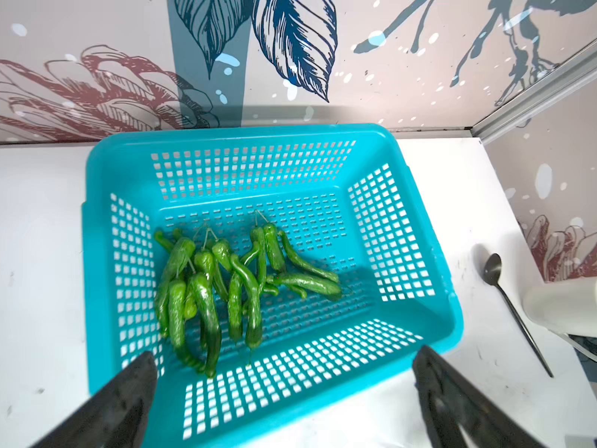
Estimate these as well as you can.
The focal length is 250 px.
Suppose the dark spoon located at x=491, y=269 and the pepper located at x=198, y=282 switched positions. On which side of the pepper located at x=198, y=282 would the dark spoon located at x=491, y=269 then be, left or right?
left
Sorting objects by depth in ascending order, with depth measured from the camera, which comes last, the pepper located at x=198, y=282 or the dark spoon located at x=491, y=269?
the dark spoon
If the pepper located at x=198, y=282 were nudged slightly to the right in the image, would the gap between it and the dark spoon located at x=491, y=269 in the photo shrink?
yes
